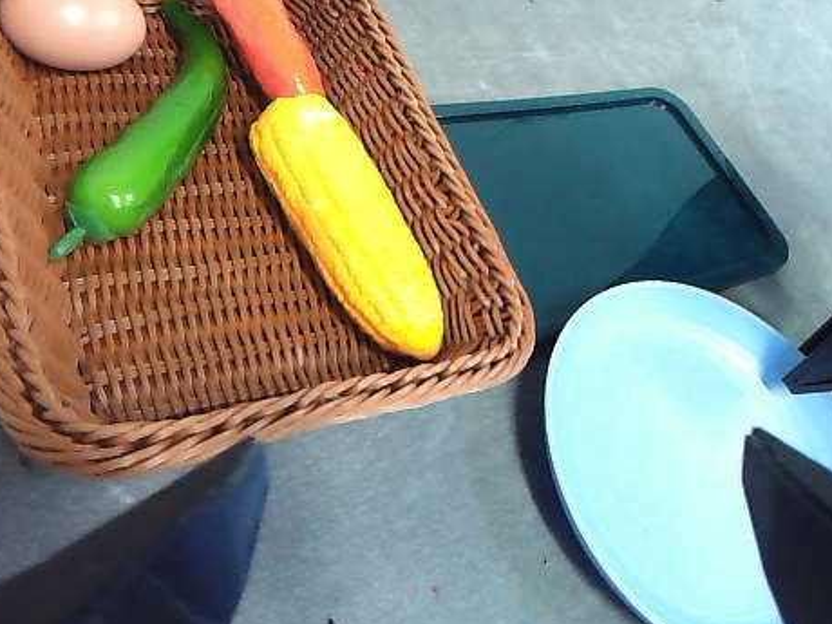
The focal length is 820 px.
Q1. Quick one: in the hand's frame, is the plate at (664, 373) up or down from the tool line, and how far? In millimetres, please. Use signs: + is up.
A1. -144

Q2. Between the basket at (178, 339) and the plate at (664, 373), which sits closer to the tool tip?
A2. basket

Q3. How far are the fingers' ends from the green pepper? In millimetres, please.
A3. 262

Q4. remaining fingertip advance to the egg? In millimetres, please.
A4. 270

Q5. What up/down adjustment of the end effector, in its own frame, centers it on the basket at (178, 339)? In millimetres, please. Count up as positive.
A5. -76

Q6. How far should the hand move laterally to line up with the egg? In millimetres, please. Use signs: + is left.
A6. +193

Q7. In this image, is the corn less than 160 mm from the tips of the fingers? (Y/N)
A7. N

